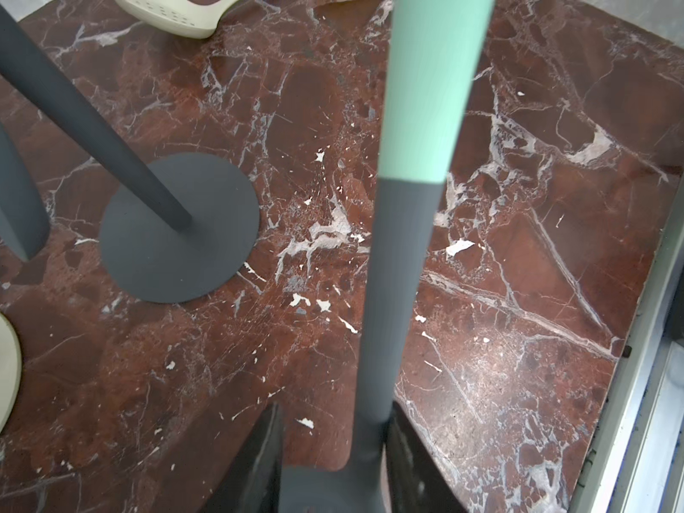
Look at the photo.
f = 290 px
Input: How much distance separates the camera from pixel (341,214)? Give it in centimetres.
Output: 27.2 cm
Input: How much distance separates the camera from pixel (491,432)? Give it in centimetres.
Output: 22.0 cm
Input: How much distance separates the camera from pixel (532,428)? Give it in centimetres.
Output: 22.2 cm
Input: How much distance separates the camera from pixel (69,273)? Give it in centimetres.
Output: 24.1 cm
